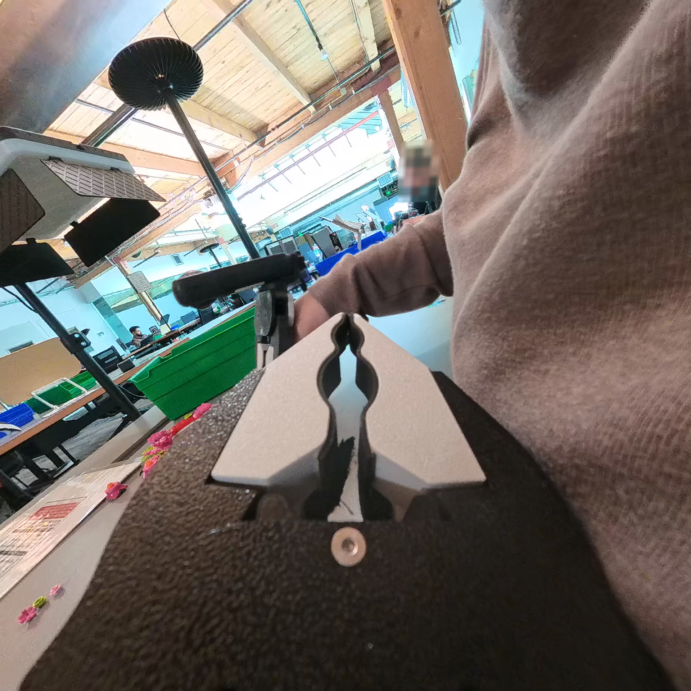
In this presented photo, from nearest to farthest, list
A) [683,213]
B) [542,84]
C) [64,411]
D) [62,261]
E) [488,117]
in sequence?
[683,213] → [542,84] → [488,117] → [62,261] → [64,411]

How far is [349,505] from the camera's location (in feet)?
0.639

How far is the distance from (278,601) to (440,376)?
0.070 m

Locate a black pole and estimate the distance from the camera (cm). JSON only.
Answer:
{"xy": [209, 175], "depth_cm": 143.3}

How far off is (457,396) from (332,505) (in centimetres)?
15.5

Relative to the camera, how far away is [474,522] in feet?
0.186

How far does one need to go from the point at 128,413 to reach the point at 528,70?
829mm

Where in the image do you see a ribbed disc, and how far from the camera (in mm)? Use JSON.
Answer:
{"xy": [155, 73], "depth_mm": 1263}

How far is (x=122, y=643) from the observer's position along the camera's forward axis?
4.0 cm

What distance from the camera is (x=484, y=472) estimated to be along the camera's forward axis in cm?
6.6

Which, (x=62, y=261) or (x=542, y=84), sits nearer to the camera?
(x=542, y=84)

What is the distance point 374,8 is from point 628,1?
5992 millimetres

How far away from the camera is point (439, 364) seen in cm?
30.5

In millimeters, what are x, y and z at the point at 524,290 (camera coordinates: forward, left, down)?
(76, -47, -14)

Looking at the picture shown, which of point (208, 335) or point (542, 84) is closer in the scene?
point (542, 84)

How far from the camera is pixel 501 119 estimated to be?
0.120 metres

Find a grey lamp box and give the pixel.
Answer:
(56, 179)

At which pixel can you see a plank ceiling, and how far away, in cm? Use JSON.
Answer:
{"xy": [231, 75], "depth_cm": 389.6}

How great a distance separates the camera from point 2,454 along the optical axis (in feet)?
4.261

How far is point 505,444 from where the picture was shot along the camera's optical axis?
0.072m

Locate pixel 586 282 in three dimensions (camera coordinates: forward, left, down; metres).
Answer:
(0.064, -0.053, -0.014)
